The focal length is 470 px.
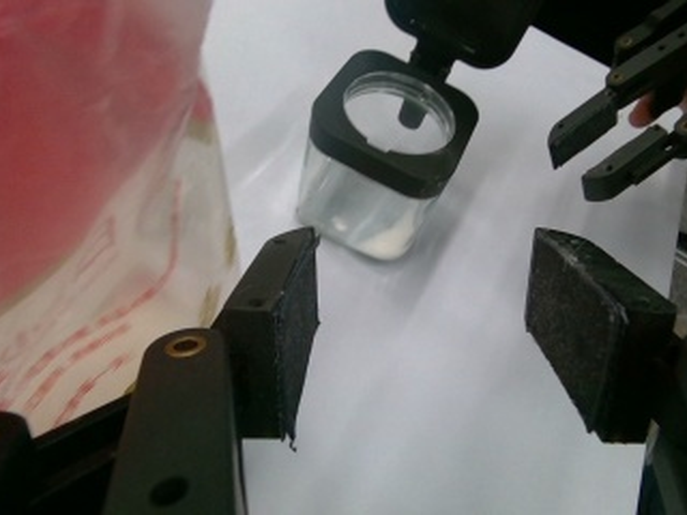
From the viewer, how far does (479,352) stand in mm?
262

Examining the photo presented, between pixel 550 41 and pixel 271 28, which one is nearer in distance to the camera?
pixel 271 28

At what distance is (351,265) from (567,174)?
0.197 meters

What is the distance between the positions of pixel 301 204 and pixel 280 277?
7.27 inches

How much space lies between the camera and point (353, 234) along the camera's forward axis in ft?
0.869

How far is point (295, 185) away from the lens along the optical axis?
11.61 inches

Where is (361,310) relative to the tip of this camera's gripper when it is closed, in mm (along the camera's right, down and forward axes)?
(-8, 27, 151)

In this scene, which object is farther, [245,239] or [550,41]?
[550,41]

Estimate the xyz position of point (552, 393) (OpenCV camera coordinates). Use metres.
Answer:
(0.120, 0.078, 0.259)

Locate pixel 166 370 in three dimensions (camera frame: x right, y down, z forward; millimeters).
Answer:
(-25, 16, 69)

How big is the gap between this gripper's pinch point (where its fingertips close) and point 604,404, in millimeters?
50

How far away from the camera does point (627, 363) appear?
70 mm

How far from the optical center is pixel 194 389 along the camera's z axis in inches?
2.55

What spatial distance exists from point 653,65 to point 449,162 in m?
0.116

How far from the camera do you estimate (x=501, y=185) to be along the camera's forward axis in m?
0.330

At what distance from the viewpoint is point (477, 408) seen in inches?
9.69

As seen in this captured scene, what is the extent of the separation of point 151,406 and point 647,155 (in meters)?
0.216

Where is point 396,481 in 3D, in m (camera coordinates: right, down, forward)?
(0.025, 0.107, 0.221)

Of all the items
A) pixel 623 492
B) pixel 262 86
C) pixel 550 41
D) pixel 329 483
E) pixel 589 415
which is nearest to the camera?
pixel 589 415

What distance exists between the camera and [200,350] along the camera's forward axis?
73 millimetres

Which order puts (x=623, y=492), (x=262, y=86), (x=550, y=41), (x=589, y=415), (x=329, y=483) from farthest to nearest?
(x=550, y=41), (x=262, y=86), (x=623, y=492), (x=329, y=483), (x=589, y=415)

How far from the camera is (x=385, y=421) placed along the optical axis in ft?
0.766

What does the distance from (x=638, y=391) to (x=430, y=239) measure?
0.742 feet

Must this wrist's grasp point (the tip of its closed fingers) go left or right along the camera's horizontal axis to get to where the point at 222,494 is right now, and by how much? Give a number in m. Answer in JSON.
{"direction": "left", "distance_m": 0.031}

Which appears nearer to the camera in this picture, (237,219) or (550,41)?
(237,219)

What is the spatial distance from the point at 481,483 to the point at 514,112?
28.2 cm

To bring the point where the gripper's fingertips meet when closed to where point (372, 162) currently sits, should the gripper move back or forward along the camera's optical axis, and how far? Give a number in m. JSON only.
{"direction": "forward", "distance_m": 0.100}
